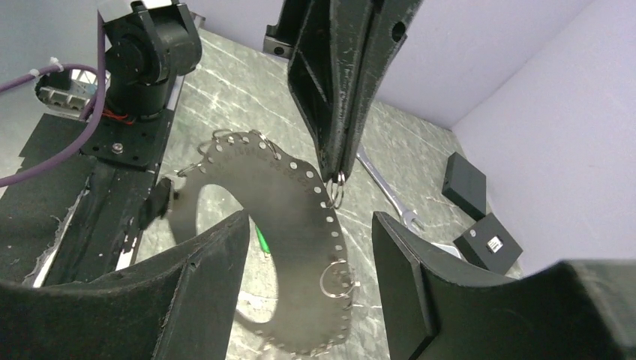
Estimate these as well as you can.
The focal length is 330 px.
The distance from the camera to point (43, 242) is 293mm.
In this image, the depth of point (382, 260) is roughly 124mm.
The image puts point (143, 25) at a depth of 315mm.
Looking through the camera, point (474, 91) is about 847mm away.
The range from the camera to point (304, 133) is 583mm.
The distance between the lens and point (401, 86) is 807mm.
